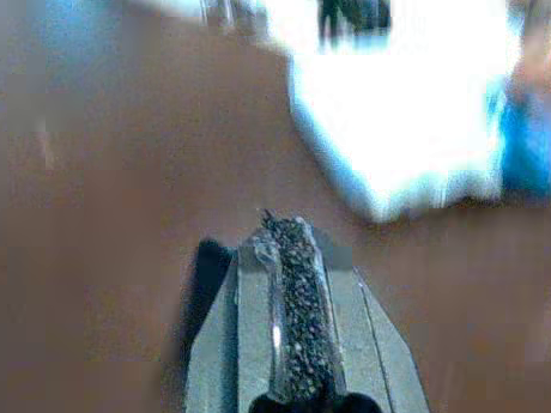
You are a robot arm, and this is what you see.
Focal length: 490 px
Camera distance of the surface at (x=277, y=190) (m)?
0.278 metres.

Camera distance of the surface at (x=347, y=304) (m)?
0.082 metres.

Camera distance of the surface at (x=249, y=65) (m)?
0.383 metres.

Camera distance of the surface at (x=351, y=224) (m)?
0.261 metres.

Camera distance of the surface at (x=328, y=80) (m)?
0.324 metres.

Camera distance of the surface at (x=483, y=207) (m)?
0.274 metres.

